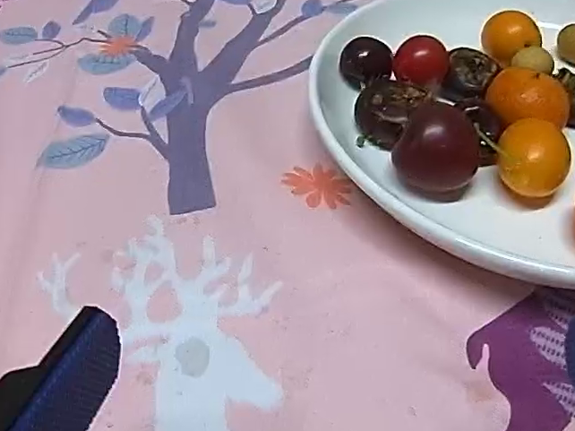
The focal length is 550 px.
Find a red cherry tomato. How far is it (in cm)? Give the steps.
Location: (421, 60)
Endpoints: (395, 53), (448, 68)
Apparent size = √((448 − 395)² + (68 − 53)²) = 55 px
Real size ≈ 3.0 cm
Depth = focal length × real size / apparent size = 550 × 3.0 / 55 = 30.0 cm
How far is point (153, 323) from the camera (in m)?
0.205
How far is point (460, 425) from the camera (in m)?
0.175
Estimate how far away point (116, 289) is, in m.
0.215
